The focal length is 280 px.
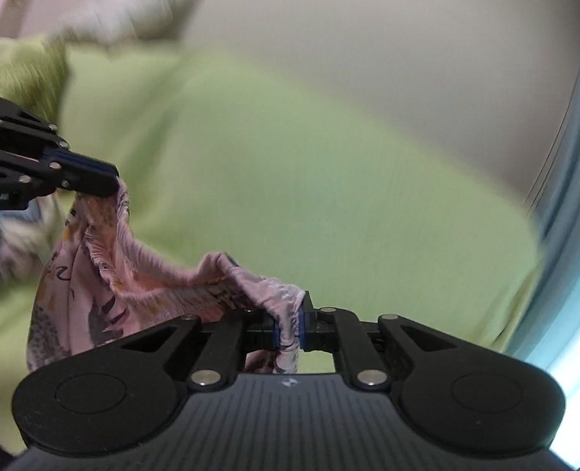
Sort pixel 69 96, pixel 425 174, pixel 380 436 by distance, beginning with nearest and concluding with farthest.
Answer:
pixel 380 436 < pixel 425 174 < pixel 69 96

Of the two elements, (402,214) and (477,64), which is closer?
(402,214)

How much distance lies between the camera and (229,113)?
44.6cm

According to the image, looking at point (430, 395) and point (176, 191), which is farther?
point (176, 191)

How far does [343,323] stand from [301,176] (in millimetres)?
385

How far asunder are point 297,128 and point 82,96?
58.3cm

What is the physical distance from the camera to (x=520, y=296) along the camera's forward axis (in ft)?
1.454

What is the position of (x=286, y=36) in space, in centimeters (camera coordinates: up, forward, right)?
(60.2, 71.2, -1.4)

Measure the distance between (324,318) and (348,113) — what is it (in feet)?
1.433

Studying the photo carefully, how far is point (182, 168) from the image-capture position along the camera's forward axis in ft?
1.608

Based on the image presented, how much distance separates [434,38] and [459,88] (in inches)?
6.74

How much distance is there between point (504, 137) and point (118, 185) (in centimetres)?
95.4

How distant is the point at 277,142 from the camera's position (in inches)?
17.58

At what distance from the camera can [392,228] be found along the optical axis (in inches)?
17.89

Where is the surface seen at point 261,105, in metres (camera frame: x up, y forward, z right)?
(0.218, 0.443, -0.049)

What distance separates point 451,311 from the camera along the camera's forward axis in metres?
0.483

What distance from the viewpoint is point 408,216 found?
1.461 ft

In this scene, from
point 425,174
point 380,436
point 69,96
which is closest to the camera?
point 380,436

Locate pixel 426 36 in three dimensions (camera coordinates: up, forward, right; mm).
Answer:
(592, 620, 401)

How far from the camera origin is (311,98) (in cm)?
45.1

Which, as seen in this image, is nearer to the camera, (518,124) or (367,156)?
(367,156)

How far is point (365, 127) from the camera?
447 millimetres

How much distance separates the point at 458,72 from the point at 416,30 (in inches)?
6.98
